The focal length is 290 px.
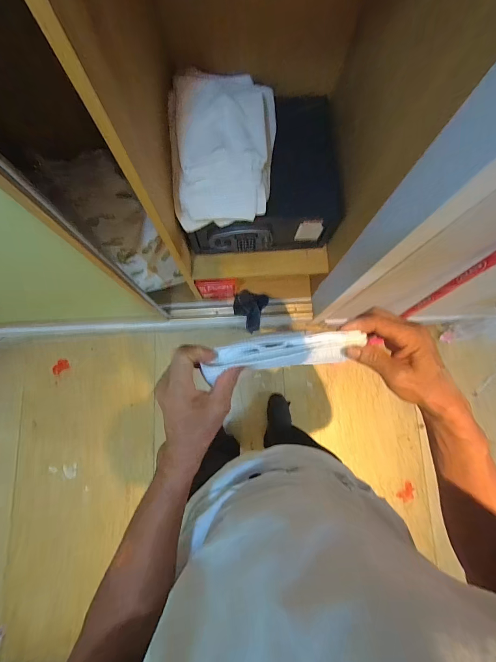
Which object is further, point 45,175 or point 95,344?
point 95,344

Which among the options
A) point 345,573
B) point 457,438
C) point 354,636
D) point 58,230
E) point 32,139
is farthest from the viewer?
point 32,139

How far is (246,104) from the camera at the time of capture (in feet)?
2.153

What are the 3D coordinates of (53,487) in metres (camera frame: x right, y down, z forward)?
(-0.726, 0.581, 1.094)

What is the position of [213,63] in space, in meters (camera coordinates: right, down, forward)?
(-0.087, -0.672, 0.737)

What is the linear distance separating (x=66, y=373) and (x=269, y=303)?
2.867 ft

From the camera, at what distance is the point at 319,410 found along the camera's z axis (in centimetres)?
120.1

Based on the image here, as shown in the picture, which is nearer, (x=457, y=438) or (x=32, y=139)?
(x=457, y=438)

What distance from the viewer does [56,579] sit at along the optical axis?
1.035 meters

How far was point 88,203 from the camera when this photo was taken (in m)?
0.809

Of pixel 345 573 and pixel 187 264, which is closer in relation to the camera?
pixel 345 573

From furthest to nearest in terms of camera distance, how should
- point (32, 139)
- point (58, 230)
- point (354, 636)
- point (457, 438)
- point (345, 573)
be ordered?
1. point (32, 139)
2. point (58, 230)
3. point (457, 438)
4. point (345, 573)
5. point (354, 636)

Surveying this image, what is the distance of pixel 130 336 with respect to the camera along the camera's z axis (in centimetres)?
120.9

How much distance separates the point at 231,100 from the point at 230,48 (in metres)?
0.167

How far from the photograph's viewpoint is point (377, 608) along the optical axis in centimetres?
17.6

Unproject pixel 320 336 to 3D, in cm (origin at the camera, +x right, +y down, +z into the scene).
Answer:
(7.8, 0.6, 31.3)

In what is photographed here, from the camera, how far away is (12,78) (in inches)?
24.17

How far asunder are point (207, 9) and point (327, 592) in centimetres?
100.5

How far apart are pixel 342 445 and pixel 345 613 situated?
3.609ft

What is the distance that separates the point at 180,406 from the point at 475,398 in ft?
4.837

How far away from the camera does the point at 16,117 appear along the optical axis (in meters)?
0.649

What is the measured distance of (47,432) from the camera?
1136 millimetres

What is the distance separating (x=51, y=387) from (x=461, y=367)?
1712 millimetres
